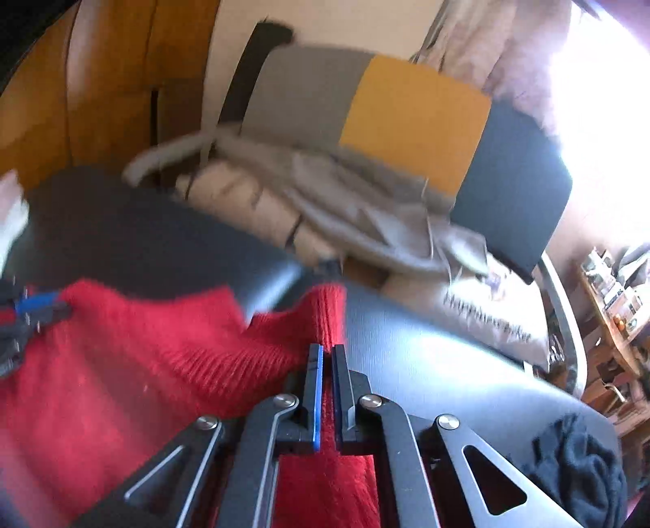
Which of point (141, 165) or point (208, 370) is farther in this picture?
point (141, 165)

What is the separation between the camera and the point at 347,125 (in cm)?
62.1

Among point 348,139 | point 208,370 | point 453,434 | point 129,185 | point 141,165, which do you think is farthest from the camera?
point 348,139

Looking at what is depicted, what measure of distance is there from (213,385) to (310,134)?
29.22 inches

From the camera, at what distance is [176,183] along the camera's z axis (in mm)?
558

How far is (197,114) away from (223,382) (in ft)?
4.773

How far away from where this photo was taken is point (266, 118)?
69.1 centimetres

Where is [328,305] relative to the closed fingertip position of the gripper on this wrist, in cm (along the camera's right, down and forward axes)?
(0.2, -2.2, 3.8)

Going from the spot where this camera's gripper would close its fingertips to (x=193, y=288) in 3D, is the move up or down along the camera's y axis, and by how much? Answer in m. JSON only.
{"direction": "up", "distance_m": 0.033}

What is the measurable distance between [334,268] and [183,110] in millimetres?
1171

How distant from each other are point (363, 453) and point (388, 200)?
1.945ft

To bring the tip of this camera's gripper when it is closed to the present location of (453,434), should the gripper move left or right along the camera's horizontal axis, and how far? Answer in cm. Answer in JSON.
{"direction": "right", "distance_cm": 4.0}

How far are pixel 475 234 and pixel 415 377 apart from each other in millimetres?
490

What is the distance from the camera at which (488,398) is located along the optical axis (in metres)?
0.223

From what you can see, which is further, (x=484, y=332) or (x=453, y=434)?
(x=484, y=332)

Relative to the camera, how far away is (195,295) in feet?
0.781

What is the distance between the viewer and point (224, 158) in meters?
0.623

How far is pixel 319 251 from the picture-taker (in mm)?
515

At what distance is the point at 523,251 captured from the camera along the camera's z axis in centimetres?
59.4

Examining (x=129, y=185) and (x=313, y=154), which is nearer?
(x=129, y=185)

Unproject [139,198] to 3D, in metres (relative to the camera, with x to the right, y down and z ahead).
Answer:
(-0.324, -0.151, 0.331)

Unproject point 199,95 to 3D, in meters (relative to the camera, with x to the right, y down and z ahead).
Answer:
(-0.672, -1.014, 0.924)

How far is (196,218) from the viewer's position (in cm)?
32.2

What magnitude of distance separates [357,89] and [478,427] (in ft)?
2.667

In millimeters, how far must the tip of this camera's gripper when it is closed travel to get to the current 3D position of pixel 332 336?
27

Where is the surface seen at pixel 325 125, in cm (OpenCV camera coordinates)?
(0.2, -47.9, 64.4)

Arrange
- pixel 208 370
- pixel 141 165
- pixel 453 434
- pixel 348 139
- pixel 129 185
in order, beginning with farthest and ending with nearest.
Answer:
pixel 348 139, pixel 141 165, pixel 129 185, pixel 208 370, pixel 453 434
